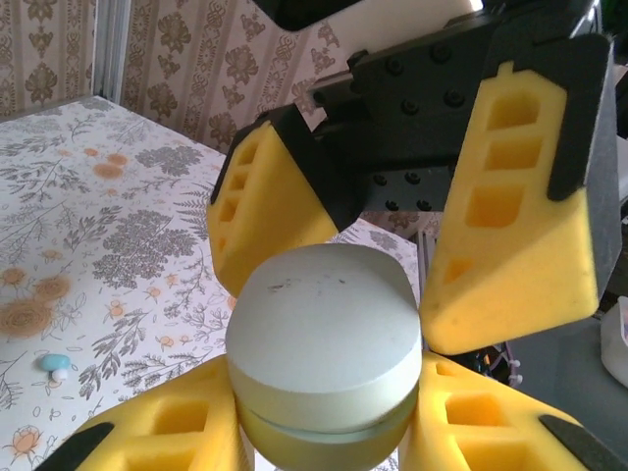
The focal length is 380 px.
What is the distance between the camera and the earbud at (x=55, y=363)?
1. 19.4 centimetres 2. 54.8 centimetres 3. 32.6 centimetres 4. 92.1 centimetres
3

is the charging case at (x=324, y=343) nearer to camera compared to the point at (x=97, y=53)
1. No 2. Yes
2

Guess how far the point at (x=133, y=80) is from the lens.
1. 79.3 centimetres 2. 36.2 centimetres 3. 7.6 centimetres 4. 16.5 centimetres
1

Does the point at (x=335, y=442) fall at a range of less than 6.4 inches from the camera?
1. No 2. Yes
2

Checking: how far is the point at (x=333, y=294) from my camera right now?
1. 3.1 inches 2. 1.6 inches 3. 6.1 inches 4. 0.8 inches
1

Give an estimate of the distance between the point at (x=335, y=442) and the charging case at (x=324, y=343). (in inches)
0.6 inches.

